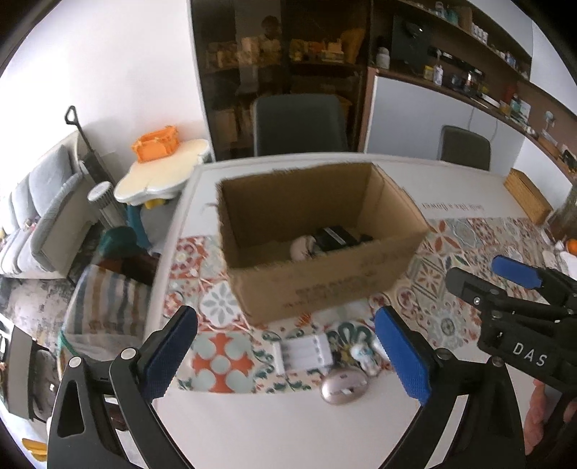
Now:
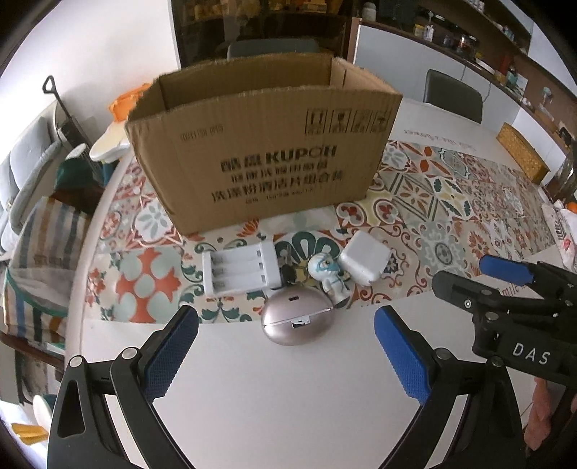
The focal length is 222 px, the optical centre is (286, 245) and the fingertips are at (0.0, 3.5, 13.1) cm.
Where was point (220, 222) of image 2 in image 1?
[281, 315]
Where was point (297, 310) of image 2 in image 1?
[345, 383]
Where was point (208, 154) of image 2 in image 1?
[289, 287]
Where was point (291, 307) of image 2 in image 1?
[341, 382]
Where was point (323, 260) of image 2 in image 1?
[362, 349]
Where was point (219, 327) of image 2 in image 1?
[288, 395]
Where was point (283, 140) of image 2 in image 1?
[341, 274]
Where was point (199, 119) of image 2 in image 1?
[288, 272]
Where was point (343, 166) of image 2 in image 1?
[379, 278]
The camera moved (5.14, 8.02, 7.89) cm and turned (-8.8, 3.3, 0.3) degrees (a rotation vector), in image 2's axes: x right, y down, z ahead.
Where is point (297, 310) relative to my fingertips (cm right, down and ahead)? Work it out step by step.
Same point in image 1: (345, 383)
Lens distortion: too large to triangulate
Depth by eye ≈ 17.6 cm
Right of the camera = (x − centre x) × depth ÷ focal length = (297 − 286) × 17.6 ÷ 222 = 0.9 cm
Down from the camera = (y − centre y) × depth ÷ focal length = (310 − 245) × 17.6 ÷ 222 = 5.2 cm
From the fingertips = (right, down, depth) − fingertips = (0.9, 5.2, 17.6) − (0.0, 3.5, 13.1) = (0.9, 1.7, 4.5) cm
Would the fingertips close on that exact spot? no
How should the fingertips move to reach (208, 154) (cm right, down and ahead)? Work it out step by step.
Same point in image 1: (289, 287)
Lens distortion: too large to triangulate
Depth by eye ≈ 15.7 cm
Right of the camera ≈ -6.1 cm
Down from the camera ≈ -7.1 cm
From the fingertips = (right, down, depth) − fingertips = (-6.1, -7.1, 15.7) − (0.0, 3.5, 13.1) = (-6.1, -10.6, 2.6) cm
Would the fingertips close on that exact spot? no
